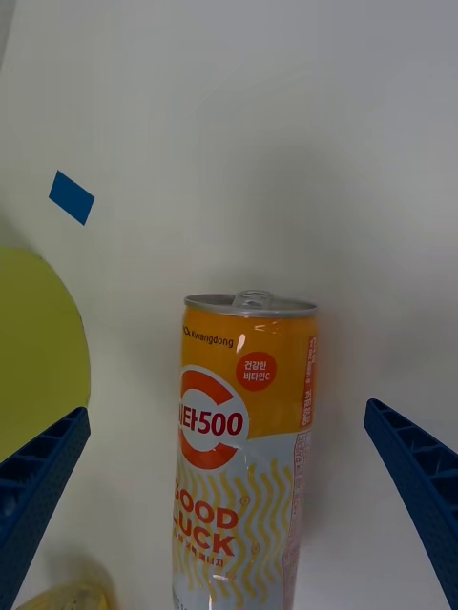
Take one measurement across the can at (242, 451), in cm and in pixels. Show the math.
True size ≈ 4.8 cm
Opposite edges: (178, 448), (307, 454)
Size in the image = √((307 - 178)² + (454 - 448)²) = 129 px
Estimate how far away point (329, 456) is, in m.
0.16
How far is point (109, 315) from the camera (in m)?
0.22
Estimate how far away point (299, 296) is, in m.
0.16
